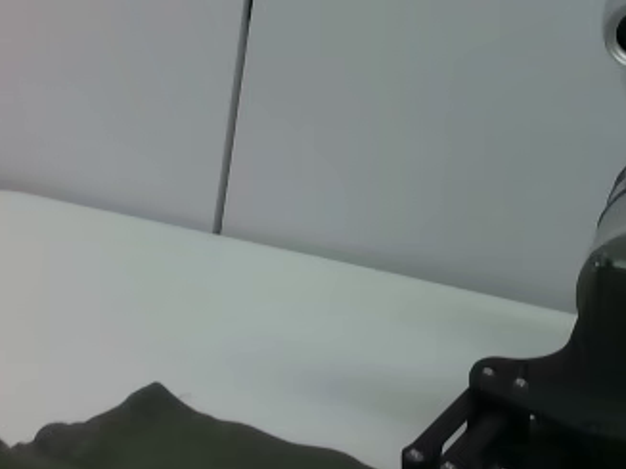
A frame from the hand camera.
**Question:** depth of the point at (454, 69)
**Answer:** Somewhere near 81.1 cm.

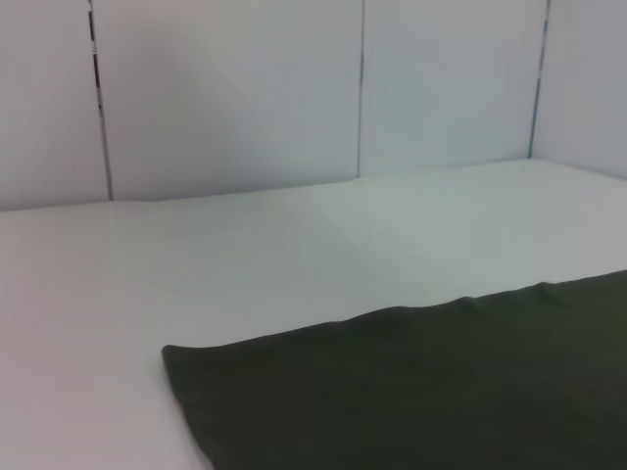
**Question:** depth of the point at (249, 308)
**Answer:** Somewhere near 52.6 cm.

